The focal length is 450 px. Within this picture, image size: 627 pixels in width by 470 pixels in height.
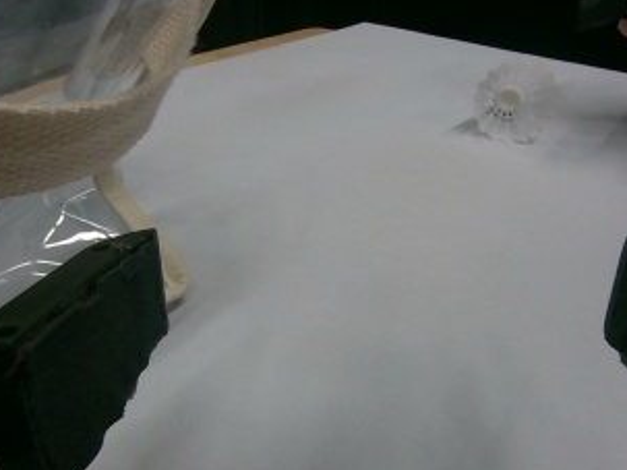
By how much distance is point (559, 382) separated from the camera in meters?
0.173

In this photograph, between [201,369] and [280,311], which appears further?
[280,311]

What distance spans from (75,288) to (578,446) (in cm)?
16.8

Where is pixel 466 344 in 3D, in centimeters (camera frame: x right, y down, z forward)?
(6.5, 4.7, 18.8)

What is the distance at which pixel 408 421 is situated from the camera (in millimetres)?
160

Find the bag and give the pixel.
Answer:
(30, 148)

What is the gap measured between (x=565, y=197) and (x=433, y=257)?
122 millimetres

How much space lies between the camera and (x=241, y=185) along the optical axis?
0.291m

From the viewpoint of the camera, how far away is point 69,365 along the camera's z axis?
65 mm

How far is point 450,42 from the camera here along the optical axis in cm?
60.8

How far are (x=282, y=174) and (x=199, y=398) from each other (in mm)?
170

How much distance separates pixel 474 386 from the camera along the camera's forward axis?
172 millimetres

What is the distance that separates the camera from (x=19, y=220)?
0.815 feet

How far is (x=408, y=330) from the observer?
0.194 meters

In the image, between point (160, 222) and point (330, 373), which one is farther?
point (160, 222)

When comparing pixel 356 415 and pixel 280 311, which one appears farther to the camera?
pixel 280 311

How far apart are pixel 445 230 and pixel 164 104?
277 mm

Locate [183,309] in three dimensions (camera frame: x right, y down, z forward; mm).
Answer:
(-57, 33, 202)
